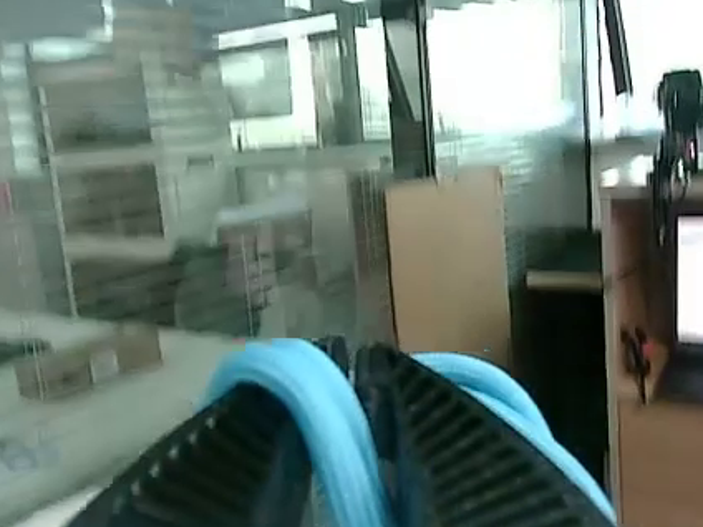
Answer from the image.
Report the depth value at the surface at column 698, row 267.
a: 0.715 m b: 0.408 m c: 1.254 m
c: 1.254 m
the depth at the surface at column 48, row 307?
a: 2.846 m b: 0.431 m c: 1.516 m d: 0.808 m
d: 0.808 m
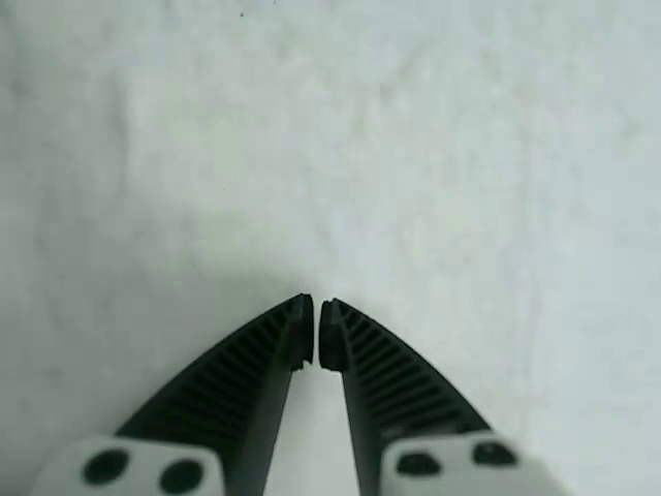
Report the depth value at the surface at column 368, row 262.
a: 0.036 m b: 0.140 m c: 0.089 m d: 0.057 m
b: 0.140 m
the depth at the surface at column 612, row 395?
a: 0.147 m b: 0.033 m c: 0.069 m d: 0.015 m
a: 0.147 m
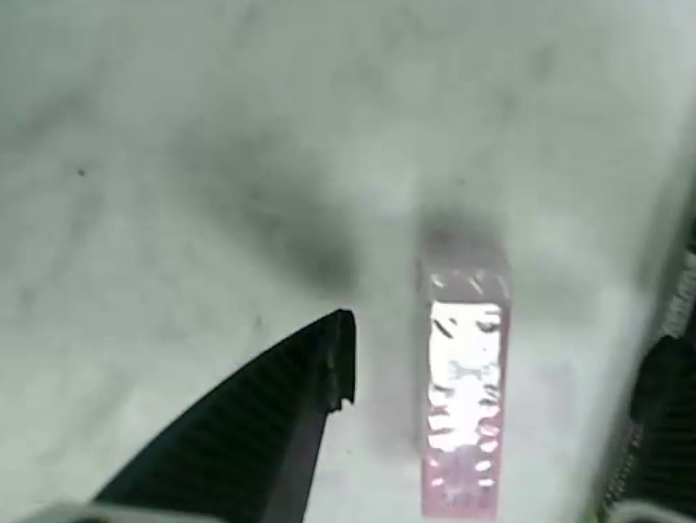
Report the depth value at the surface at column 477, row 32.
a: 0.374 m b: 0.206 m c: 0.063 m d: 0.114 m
d: 0.114 m
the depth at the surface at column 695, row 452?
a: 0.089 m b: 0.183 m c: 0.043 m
a: 0.089 m
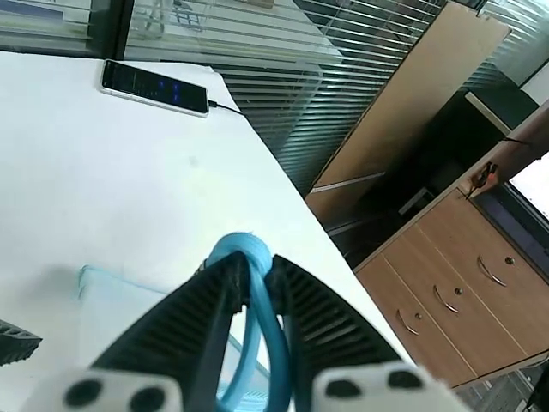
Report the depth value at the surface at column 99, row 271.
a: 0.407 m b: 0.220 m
a: 0.407 m
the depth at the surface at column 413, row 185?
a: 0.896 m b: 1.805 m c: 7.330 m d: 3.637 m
b: 1.805 m
